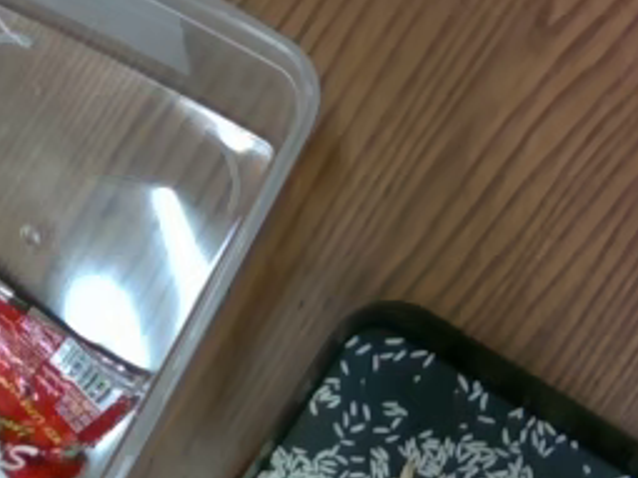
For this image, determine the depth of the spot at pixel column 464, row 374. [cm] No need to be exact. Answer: about 35 centimeters
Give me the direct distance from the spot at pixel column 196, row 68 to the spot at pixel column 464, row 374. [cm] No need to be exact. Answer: about 16 centimeters
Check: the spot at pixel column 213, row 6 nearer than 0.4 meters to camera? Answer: yes
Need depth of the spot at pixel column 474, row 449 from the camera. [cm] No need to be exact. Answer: about 34 centimeters
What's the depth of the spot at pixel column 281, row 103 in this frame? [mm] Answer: about 288 millimeters
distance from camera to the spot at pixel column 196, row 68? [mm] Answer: about 316 millimeters
